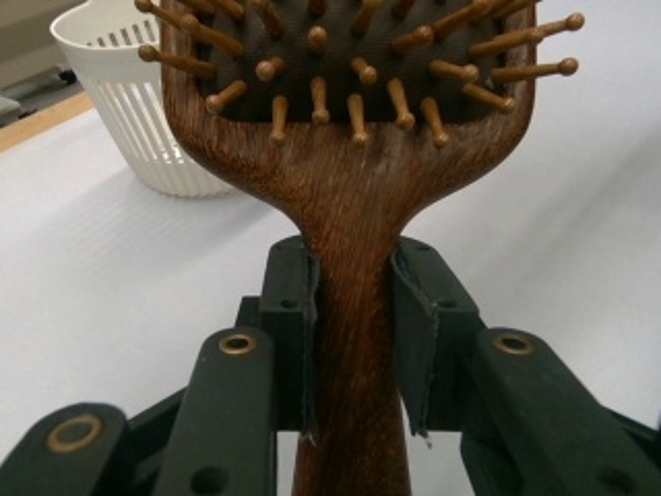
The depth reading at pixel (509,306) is 21 centimetres.
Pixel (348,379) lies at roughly 8 centimetres from the camera.
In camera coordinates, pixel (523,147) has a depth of 29 centimetres.
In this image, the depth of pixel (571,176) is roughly 26 centimetres.
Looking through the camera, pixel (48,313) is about 23 centimetres away.
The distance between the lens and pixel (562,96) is 32 centimetres.
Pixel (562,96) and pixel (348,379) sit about 32 centimetres from each other.
